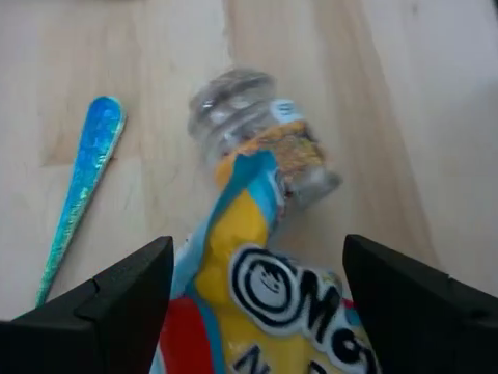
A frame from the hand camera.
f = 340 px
If the gripper sweeps from the far right of the camera view to the far left, does it pass the blue-handled spoon near (86, 192) after or before passing its current position?
after
Pulled directly away from the camera, would the blue-handled spoon near (86, 192) lead the way ahead of the ramen packet near (256, 305)?
yes
Would the ramen packet near (256, 305) need a longer hook than the blue-handled spoon near (86, 192) to pull it in to the camera?
no
If we want the blue-handled spoon near (86, 192) and the ramen packet near (256, 305) less likely to touch, which way should the ramen packet near (256, 305) be nudged sideways in the picture, right or left?
right
After a quarter turn clockwise of the image, which of the spice jar near (264, 135) or the ramen packet near (256, 305) lies closer to the left edge?
the ramen packet
